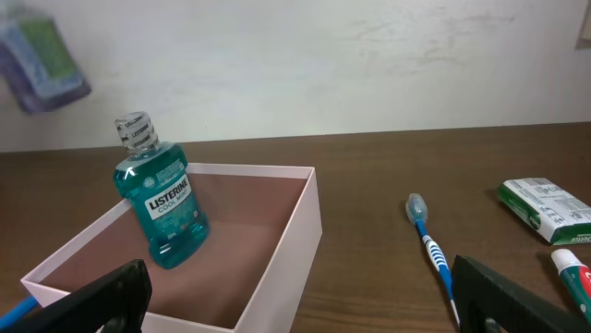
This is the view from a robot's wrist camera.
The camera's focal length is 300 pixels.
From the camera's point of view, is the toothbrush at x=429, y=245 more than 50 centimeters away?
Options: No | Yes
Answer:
No
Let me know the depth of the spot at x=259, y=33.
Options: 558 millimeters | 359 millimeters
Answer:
558 millimeters
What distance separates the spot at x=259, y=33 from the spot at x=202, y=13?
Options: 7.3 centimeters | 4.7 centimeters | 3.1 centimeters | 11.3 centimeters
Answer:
11.3 centimeters
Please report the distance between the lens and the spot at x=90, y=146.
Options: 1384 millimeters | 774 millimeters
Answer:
774 millimeters
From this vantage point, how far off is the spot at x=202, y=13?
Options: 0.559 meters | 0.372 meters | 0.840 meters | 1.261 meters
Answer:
0.559 meters
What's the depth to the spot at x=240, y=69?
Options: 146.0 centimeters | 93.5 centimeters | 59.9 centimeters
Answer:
59.9 centimeters
